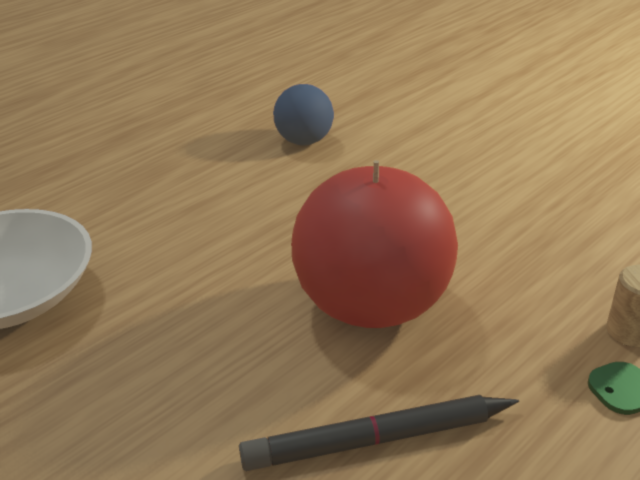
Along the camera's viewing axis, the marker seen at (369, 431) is 323 millimetres out.
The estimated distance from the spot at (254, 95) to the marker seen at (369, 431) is 336 millimetres.
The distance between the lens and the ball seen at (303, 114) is 506 millimetres.
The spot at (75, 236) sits 420 millimetres from the camera.
